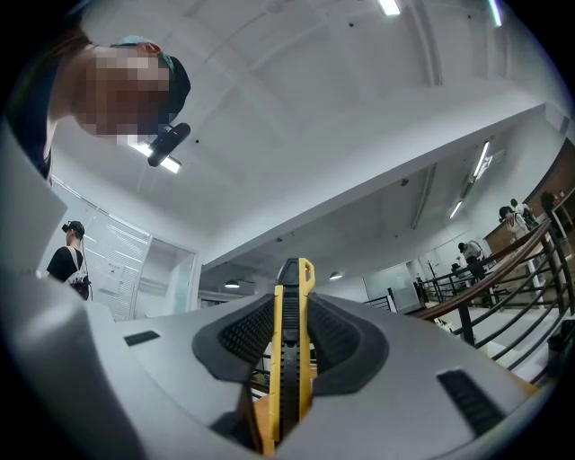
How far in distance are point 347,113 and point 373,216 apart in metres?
3.39

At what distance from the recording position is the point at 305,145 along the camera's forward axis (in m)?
1.98

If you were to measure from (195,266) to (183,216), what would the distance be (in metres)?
1.13

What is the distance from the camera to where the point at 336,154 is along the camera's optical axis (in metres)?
1.53

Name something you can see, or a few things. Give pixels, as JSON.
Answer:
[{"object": "utility knife", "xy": [287, 360]}]

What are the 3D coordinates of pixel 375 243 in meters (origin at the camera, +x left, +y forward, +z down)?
(-3.992, 5.655, 0.661)

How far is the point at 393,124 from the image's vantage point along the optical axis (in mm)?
1177

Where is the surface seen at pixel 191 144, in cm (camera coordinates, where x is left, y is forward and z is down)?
(179.8, 194.0, -155.7)

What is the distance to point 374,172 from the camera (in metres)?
1.12

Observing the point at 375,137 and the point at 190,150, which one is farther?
the point at 190,150

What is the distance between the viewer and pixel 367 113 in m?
1.49

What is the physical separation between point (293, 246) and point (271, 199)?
11.650 feet

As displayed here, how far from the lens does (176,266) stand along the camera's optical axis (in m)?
2.70

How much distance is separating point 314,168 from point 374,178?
77.4cm

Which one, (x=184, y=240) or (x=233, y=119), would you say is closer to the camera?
(x=233, y=119)

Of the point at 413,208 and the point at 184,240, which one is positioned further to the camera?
the point at 413,208

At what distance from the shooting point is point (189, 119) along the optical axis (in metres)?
1.59

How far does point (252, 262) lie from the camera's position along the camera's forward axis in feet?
19.34
